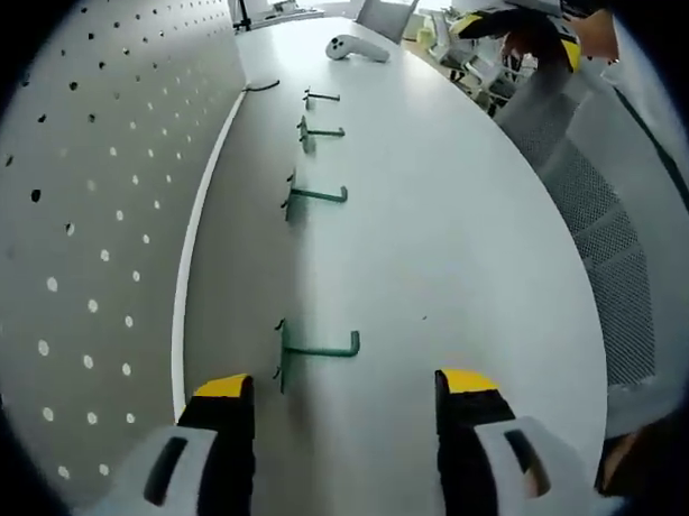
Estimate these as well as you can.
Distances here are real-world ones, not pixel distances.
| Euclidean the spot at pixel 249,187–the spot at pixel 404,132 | 6.4 in |
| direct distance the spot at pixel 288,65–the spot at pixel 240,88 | 5.8 in |
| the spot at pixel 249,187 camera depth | 7.2 in |
